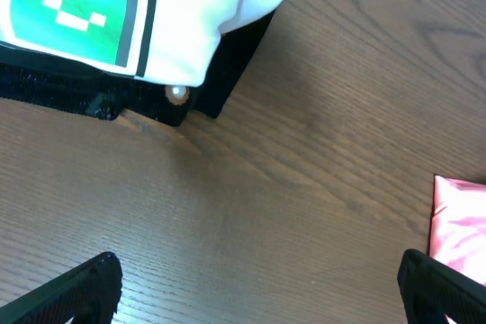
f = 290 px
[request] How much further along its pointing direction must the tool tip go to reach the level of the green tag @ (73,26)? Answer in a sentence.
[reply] Along the tool axis, the green tag @ (73,26) sits beyond the tool tip by 13.6cm.
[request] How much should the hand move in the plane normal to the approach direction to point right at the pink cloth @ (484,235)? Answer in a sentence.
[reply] The sideways and vertical offset from the gripper's axis to the pink cloth @ (484,235) is 27.3cm right and 15.6cm down.
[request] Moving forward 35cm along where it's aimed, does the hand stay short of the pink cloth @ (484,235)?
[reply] nope
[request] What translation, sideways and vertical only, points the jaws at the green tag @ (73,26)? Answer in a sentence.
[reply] For the TCP to aim directly at the green tag @ (73,26), the required in-plane correction is 11.7cm left and 6.9cm up.
